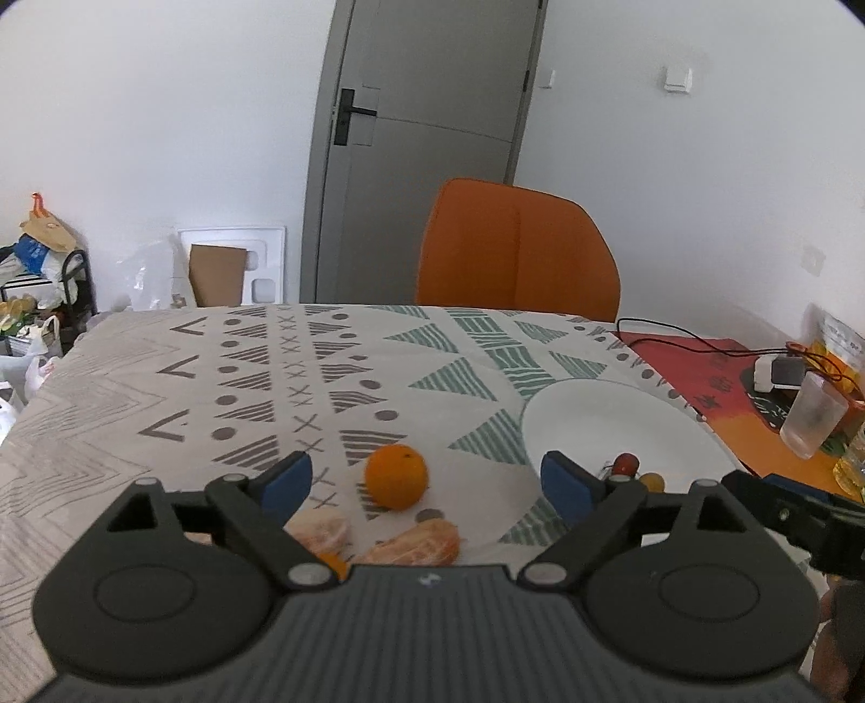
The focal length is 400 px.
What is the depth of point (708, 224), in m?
0.804
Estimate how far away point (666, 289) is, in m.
0.973
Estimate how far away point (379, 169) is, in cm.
150.2
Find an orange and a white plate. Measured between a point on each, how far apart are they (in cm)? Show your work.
Orange: at (394, 474), depth ≈ 24.0 cm
White plate: at (593, 420), depth ≈ 33.8 cm
Difference in the image plane ≈ 16.9 cm
Depth difference = 33.8 - 24.0 = 9.8 cm
Total distance = √(difference in the image plane² + depth difference²) = √(16.9² + 9.8²) = 19.5 cm
